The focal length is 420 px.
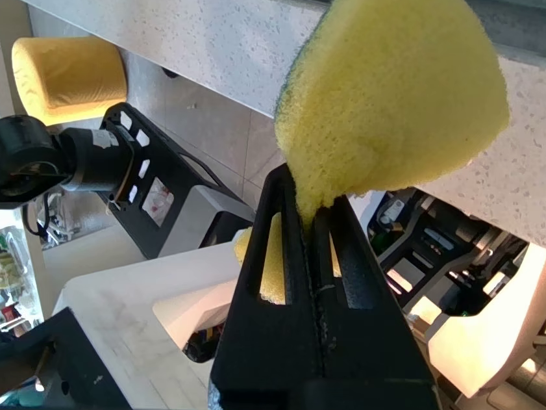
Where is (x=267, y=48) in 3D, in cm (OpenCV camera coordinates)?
(-0.5, -13.5, 35.8)

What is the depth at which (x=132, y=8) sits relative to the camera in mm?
483

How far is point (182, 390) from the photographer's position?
0.259 metres

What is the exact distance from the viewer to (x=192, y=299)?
341mm

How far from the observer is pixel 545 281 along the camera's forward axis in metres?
0.848

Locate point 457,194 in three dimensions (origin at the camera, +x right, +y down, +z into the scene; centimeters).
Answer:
(12.1, -0.7, 27.9)

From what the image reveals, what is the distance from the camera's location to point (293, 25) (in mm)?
330

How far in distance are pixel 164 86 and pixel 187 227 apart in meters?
1.718

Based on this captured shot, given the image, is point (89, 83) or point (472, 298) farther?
point (89, 83)

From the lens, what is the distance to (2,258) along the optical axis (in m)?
1.506

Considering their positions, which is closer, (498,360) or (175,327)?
(175,327)

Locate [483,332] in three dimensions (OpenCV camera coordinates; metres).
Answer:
(0.481, 0.290, 0.970)

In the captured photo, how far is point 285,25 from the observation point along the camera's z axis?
335 millimetres

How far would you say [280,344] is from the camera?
3.08 inches

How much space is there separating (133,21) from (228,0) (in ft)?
0.583

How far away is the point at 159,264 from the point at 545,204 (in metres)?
0.275

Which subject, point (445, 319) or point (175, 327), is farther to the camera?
point (445, 319)

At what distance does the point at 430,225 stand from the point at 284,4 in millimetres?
797

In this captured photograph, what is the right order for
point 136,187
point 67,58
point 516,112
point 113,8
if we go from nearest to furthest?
point 516,112 < point 113,8 < point 136,187 < point 67,58

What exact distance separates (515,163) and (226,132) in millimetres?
1632

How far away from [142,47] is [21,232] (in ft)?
3.708

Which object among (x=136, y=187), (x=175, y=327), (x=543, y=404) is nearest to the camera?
(x=175, y=327)

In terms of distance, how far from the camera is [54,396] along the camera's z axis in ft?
0.828
